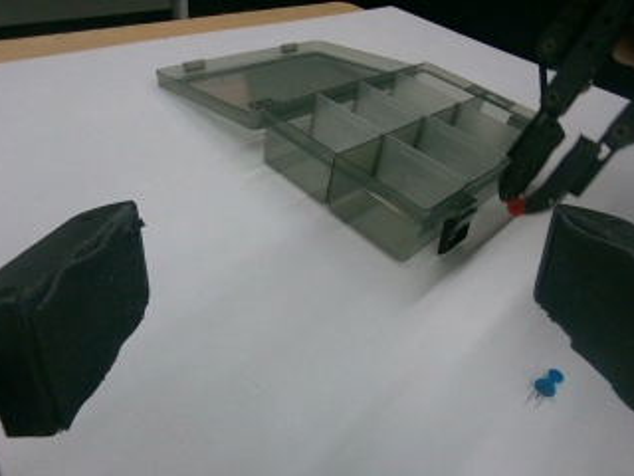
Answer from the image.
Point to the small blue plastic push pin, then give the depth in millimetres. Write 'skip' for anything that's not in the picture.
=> column 545, row 383, 203 mm
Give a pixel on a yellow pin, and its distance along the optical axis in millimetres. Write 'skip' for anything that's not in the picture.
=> skip
